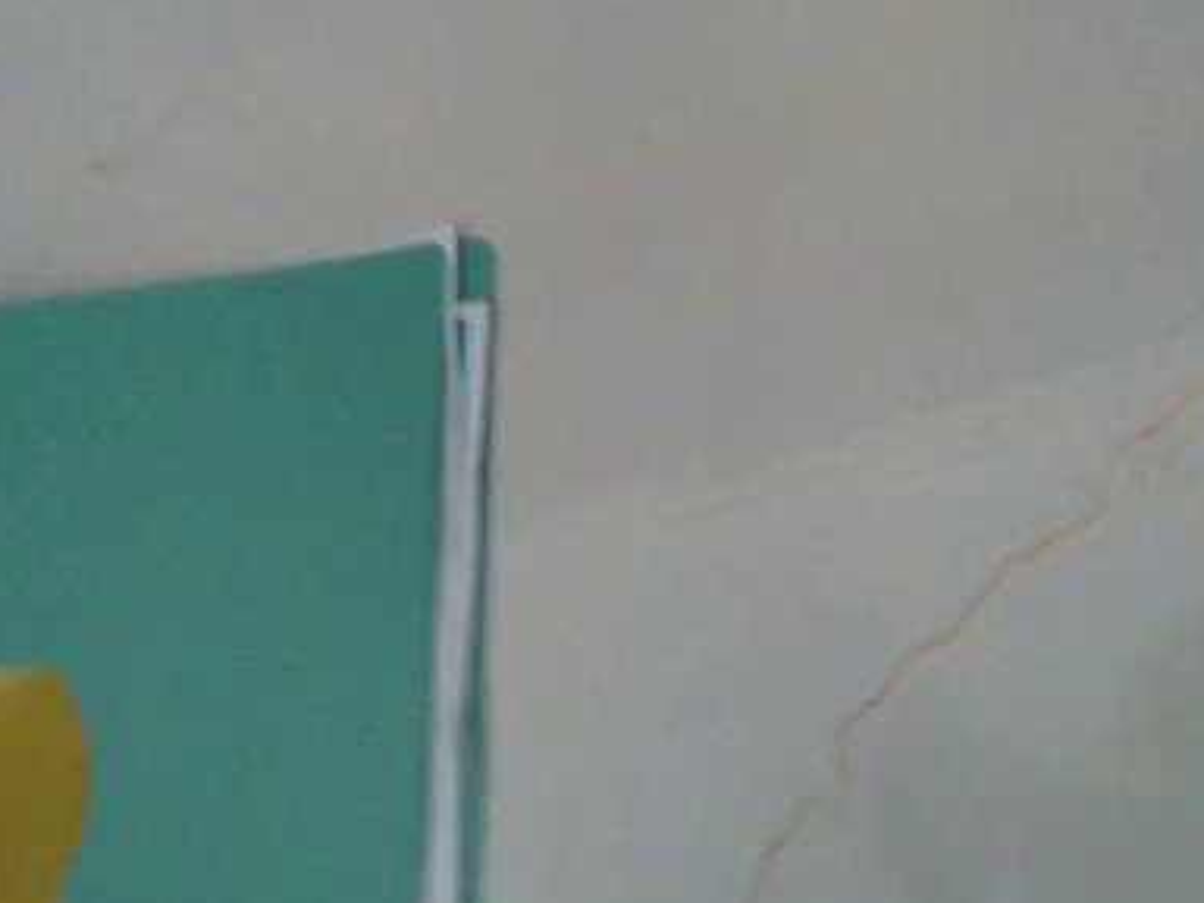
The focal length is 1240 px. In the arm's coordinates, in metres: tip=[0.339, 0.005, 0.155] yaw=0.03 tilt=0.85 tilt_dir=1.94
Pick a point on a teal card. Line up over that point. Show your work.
Teal card: at (199, 496)
Where the gripper would land: (974, 721)
Gap right in the picture ≈ -0.182 m
Gap up in the picture ≈ 0.049 m
Picture right, in the arm's axes = (cos(yaw), sin(yaw)) = (cos(0.03), sin(0.03)) = (1.000, 0.030)
Picture up, in the arm's axes = (-sin(yaw), cos(yaw)) = (-0.030, 1.000)
Move = gap right × picture right + gap up × picture up = -0.182 × (1.000, 0.030) + 0.049 × (-0.030, 1.000) = (-0.183, 0.044) m
Target = tip + move = (0.339, 0.005) + (-0.183, 0.044) = (0.156, 0.049) m
Length of the move = √((-0.183)² + 0.044²) = 0.188 m
Lined up already (within 0.02 m)? 0.188 ≥ 0.02, so no
